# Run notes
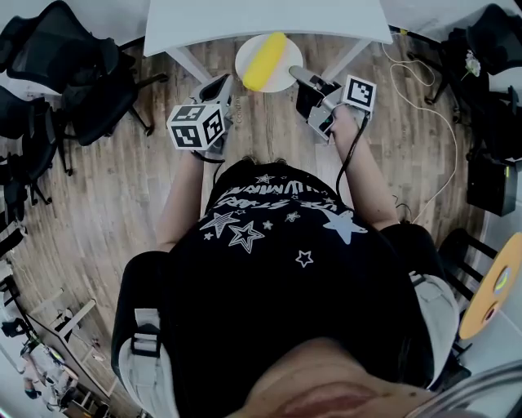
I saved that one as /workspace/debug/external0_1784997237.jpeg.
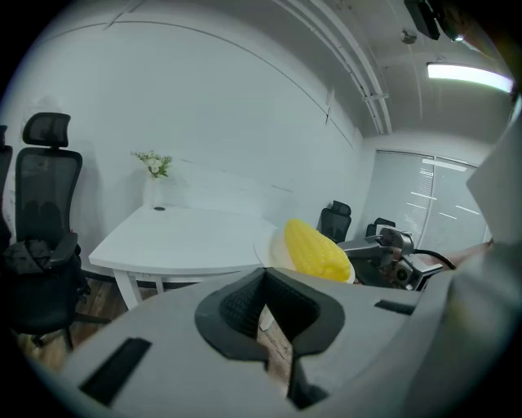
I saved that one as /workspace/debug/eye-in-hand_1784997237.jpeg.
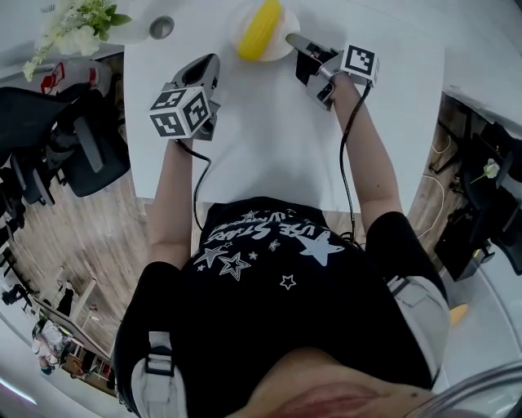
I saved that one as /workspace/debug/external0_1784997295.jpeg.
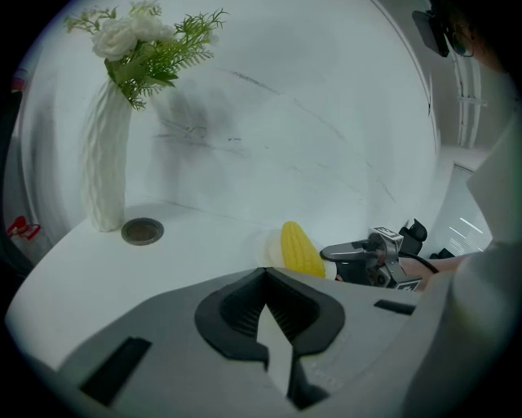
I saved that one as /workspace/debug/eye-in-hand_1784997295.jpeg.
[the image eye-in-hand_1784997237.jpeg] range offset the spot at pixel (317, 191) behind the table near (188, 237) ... 101.1 centimetres
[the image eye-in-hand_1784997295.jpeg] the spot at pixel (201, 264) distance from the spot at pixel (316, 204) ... 33.5 centimetres
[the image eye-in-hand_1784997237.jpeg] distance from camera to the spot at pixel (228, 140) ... 82.2 centimetres
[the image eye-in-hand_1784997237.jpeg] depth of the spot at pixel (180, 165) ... 70.8 centimetres
